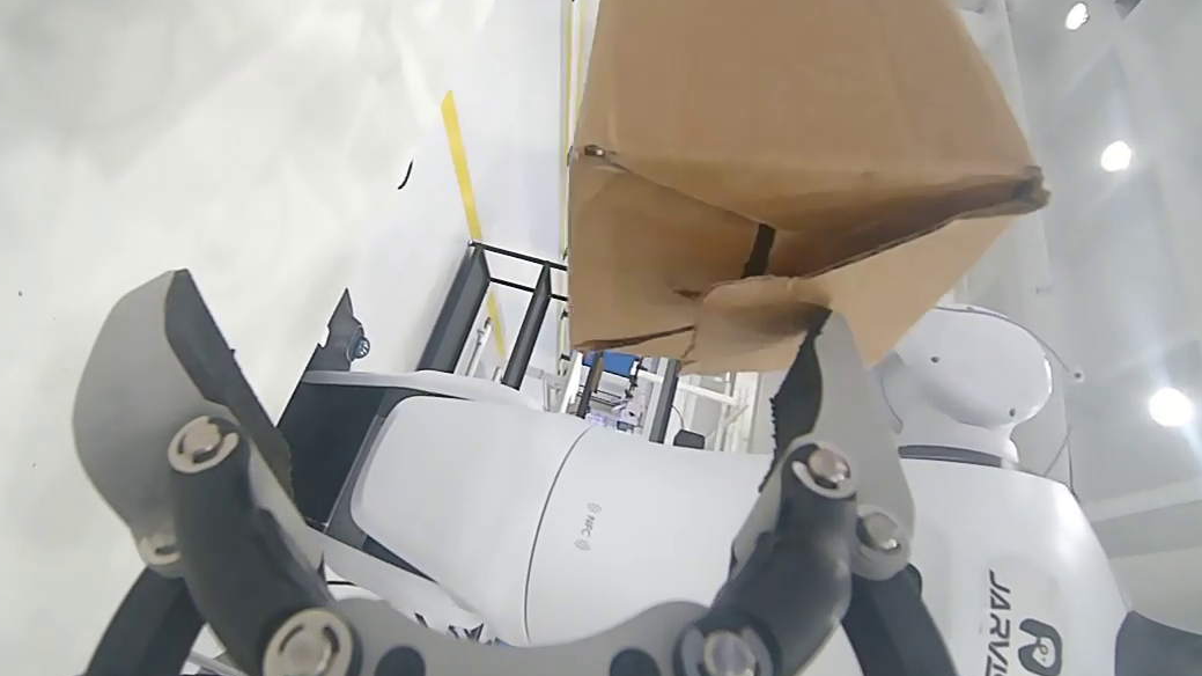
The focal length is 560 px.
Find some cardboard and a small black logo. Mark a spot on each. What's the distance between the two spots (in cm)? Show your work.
Cardboard: at (794, 129), depth: about 10.2 cm
Small black logo: at (1041, 655), depth: about 30.8 cm
Difference in the image plane: about 36.9 cm
Depth difference = 30.8 - 10.2 = 20.6 cm
Total distance = sqrt(difference in the image plane^2 + depth difference^2) = sqrt(36.9^2 + 20.6^2) = 42.3 cm
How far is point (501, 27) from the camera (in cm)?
236.3
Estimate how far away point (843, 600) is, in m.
0.07
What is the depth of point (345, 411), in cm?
72.1
